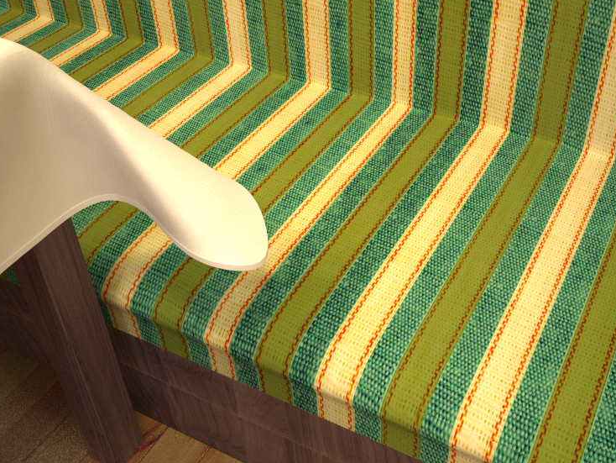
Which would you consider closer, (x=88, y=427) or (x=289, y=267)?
(x=289, y=267)

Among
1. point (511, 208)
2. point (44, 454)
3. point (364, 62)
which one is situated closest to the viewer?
point (511, 208)

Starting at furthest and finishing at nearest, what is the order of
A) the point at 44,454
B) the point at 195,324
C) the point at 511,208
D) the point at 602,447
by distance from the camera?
1. the point at 44,454
2. the point at 511,208
3. the point at 195,324
4. the point at 602,447

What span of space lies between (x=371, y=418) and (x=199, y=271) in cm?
34

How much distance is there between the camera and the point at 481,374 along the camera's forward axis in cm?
95

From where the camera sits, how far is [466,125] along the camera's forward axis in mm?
1390

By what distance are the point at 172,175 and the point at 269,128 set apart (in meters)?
0.54

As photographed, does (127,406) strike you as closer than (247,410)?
No

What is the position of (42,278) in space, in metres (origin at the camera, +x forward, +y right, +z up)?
(0.98, -0.34, -0.06)

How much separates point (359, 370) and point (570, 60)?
2.11ft

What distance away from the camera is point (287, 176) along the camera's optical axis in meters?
1.30

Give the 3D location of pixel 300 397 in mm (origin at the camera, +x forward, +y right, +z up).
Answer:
(1051, -11, -232)

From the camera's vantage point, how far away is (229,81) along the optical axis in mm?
1560

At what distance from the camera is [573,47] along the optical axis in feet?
3.96

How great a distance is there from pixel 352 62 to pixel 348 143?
19cm

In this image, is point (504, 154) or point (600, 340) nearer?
point (600, 340)

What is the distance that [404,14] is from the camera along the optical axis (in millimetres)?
1331

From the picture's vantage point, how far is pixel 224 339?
1.06 m

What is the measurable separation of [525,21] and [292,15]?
18.3 inches

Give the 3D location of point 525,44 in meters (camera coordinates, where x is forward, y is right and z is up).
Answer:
(1.25, 0.37, 0.32)

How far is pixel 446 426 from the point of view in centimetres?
93

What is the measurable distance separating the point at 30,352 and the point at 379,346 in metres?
0.77

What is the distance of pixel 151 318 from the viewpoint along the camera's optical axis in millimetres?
1118
